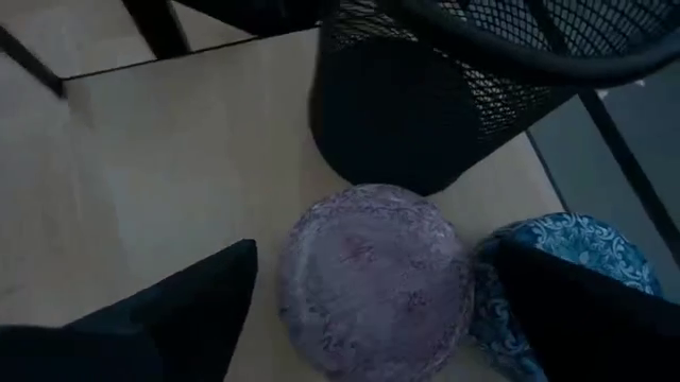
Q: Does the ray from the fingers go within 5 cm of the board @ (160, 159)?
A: no
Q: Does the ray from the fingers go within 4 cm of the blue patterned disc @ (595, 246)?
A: no
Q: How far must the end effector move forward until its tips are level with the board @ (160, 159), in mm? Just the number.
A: 40
